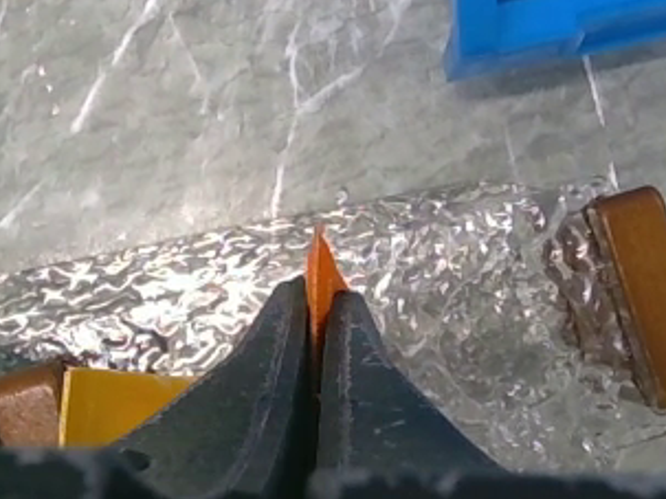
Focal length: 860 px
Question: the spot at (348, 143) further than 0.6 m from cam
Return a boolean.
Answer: false

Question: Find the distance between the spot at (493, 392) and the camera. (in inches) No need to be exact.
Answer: 12 in

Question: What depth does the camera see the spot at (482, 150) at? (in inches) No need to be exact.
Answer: 12 in

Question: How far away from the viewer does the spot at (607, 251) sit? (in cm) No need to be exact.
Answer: 23 cm

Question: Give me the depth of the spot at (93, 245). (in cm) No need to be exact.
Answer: 32 cm

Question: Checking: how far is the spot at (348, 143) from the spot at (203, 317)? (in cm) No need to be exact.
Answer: 8 cm

